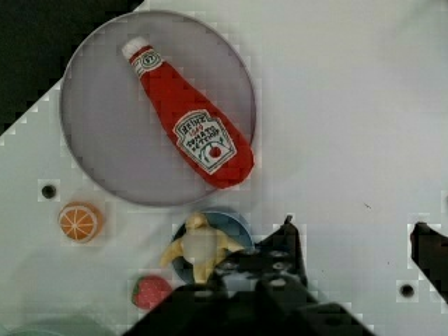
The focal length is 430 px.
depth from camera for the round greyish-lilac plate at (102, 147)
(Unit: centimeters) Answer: 53.7 cm
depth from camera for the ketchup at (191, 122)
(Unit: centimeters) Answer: 47.0 cm
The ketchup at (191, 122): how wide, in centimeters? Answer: 5.6 cm
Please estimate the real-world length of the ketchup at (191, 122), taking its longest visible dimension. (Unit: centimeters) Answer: 19.6 cm
